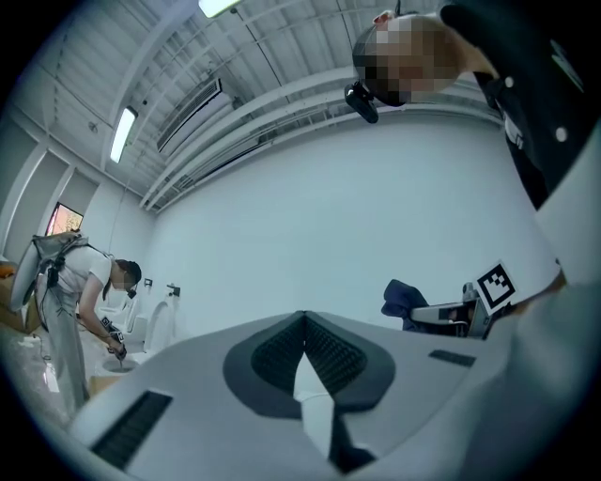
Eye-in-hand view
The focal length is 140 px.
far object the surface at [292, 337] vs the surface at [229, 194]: The surface at [229, 194].
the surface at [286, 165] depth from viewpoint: 111 centimeters.
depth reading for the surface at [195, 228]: 134 centimeters.
